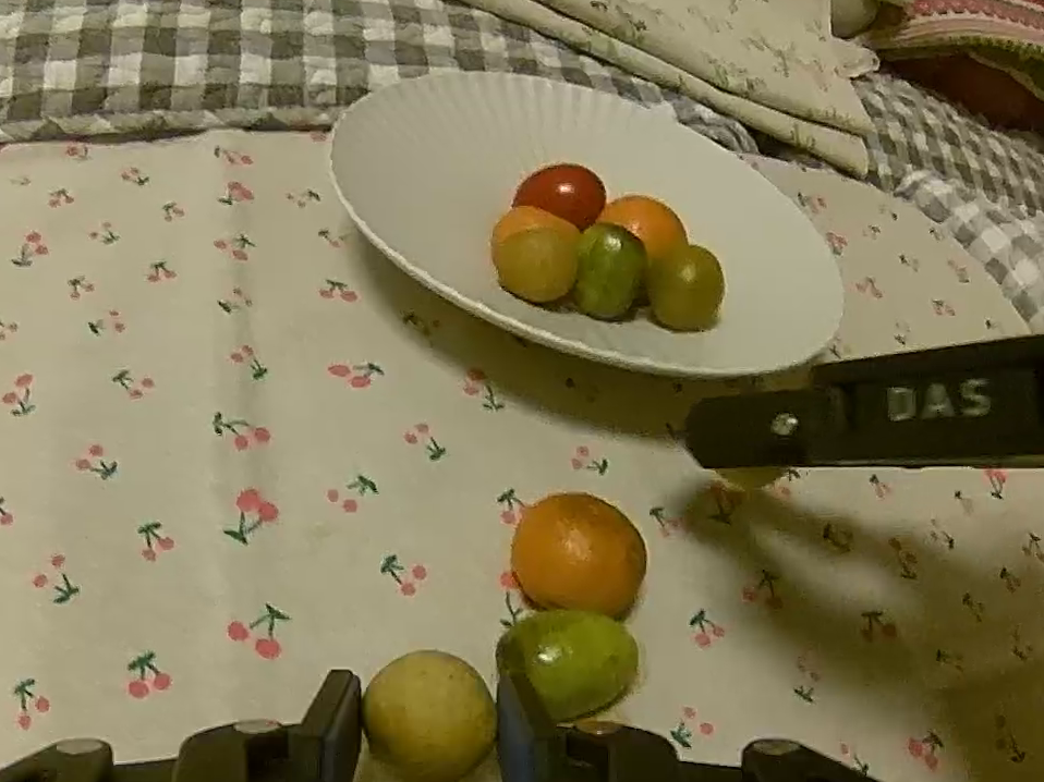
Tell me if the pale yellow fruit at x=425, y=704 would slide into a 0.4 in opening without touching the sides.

No

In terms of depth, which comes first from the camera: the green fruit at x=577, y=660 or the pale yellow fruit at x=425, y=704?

The pale yellow fruit

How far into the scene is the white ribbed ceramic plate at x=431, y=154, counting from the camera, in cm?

32.4 cm

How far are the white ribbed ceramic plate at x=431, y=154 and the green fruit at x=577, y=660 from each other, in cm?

23.2 cm

